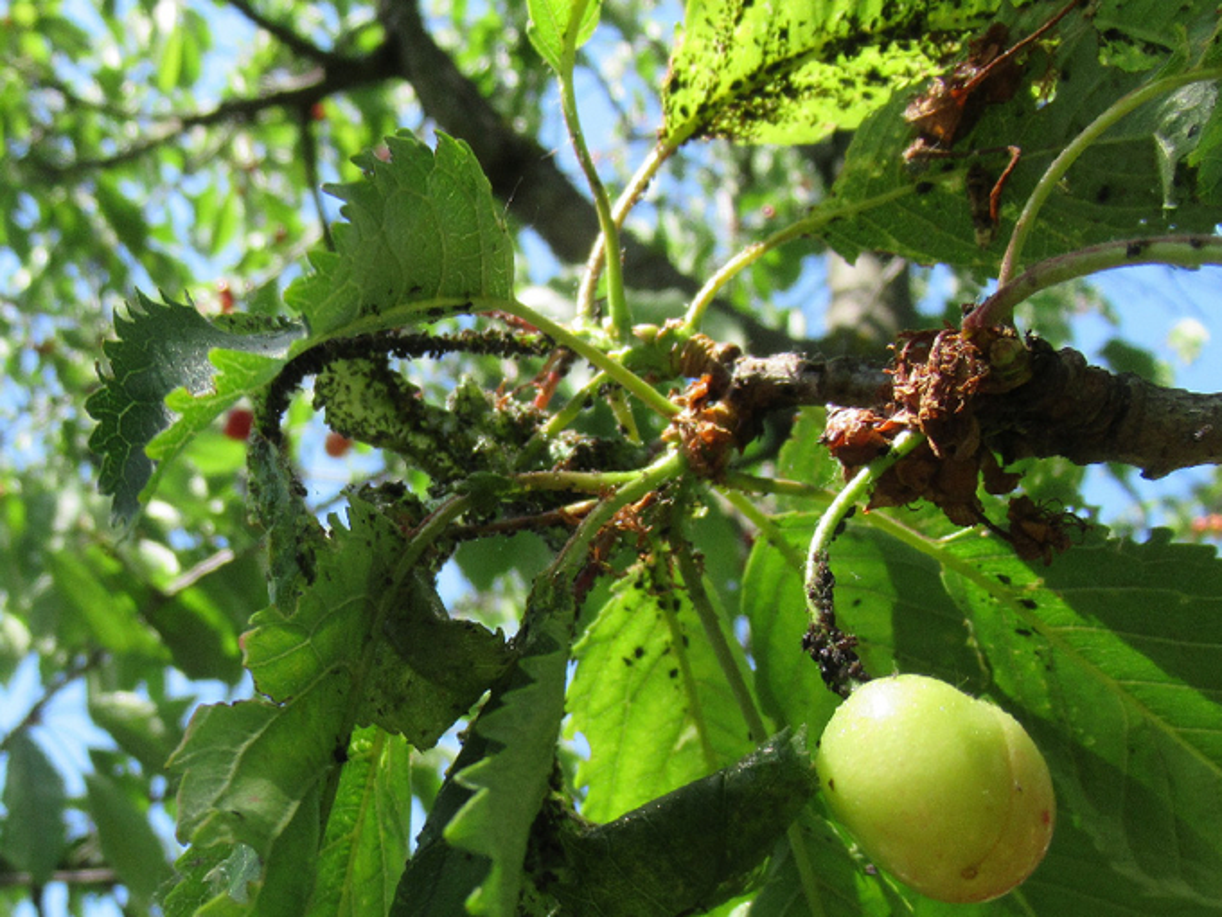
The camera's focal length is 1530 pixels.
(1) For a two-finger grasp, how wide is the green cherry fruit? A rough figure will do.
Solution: ~2 centimeters
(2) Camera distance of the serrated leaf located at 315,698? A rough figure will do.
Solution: ~12 centimeters
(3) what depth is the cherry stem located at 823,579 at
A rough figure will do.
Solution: ~12 centimeters
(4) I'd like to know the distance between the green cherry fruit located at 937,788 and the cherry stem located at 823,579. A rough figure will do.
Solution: ~2 centimeters
